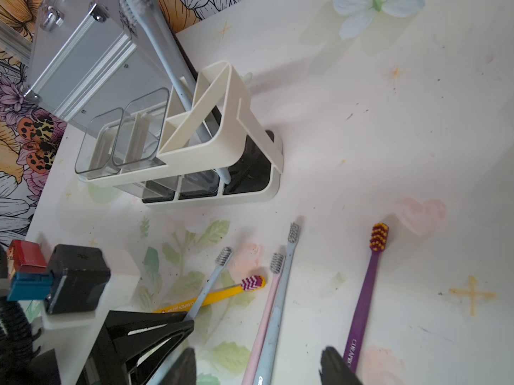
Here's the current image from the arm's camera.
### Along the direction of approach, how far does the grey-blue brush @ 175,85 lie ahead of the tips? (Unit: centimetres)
20.0

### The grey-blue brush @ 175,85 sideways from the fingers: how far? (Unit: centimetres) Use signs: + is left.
8.3

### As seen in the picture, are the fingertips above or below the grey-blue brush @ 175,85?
below

